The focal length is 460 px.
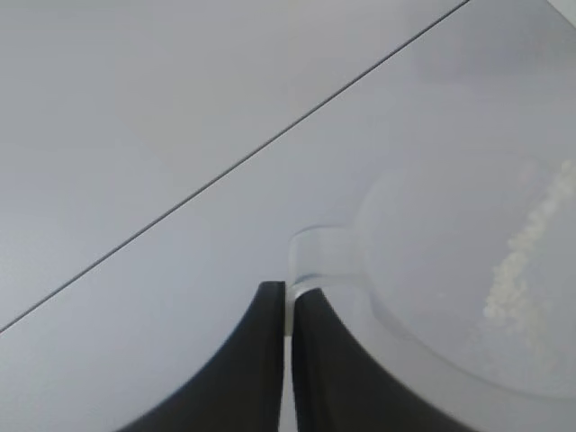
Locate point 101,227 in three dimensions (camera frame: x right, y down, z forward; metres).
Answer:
(-0.178, 0.017, 0.420)

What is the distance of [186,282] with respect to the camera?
1.304ft

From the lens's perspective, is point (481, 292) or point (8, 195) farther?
point (8, 195)

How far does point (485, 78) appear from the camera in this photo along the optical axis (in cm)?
40.0

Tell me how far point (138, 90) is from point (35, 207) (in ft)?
0.474

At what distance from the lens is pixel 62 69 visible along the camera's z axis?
0.465 meters

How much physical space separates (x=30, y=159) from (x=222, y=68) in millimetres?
203

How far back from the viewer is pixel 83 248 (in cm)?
41.7

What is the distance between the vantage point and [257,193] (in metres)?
0.408

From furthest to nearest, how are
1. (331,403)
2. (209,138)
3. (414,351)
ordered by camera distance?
1. (209,138)
2. (414,351)
3. (331,403)

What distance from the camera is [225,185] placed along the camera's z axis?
1.357ft

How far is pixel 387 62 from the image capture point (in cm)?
41.8

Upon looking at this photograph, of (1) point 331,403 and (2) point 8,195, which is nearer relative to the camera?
(1) point 331,403

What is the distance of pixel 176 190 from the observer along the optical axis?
41.9cm

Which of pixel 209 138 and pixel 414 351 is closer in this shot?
pixel 414 351

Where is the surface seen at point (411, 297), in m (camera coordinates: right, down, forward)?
(0.087, 0.069, 0.361)

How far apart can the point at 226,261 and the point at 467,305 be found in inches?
7.69

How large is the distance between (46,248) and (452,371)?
35.9 centimetres

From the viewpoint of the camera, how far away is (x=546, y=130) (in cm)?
38.3

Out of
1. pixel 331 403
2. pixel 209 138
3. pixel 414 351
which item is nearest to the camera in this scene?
pixel 331 403

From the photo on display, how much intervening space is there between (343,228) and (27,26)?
0.390 metres

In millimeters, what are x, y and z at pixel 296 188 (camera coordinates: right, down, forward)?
(-2, -17, 404)

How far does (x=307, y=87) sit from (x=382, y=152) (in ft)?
0.306
